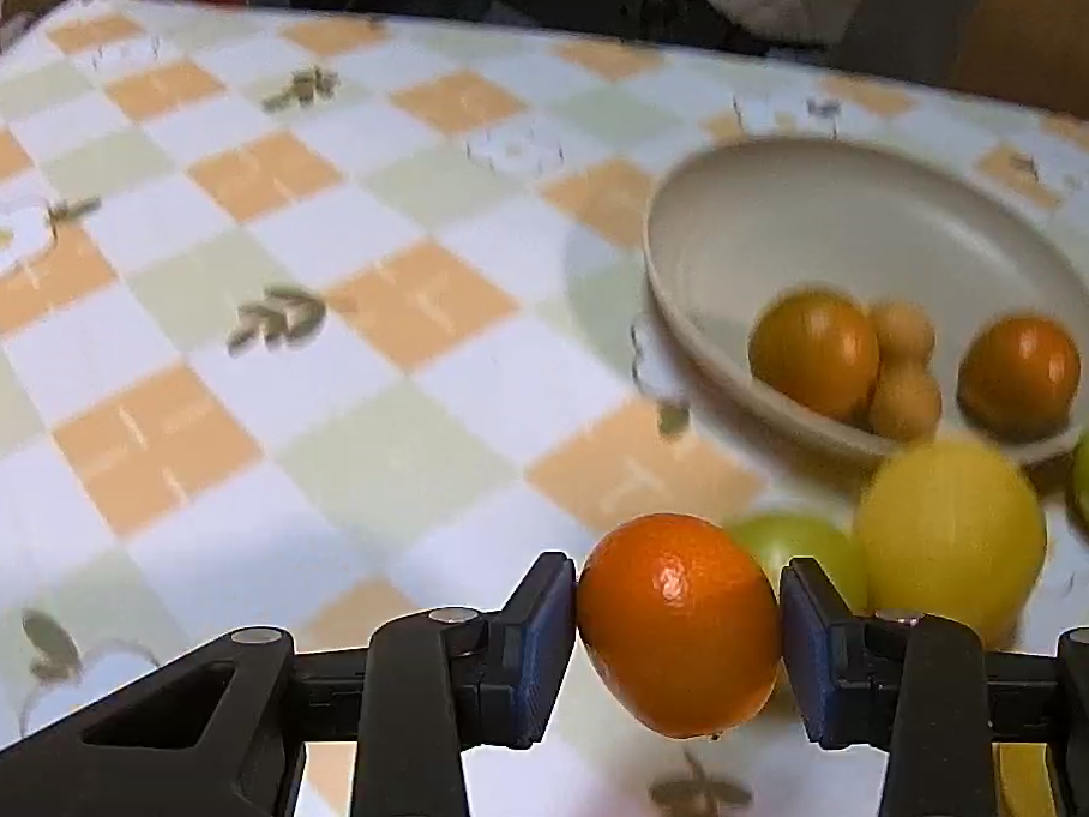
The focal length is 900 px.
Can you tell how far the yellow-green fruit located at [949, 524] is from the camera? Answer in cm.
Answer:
23.0
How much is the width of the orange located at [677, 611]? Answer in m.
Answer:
0.032
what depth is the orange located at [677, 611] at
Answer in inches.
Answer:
5.5
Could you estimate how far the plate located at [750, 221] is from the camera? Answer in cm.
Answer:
38.1
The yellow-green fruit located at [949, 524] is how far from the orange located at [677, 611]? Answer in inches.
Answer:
4.6
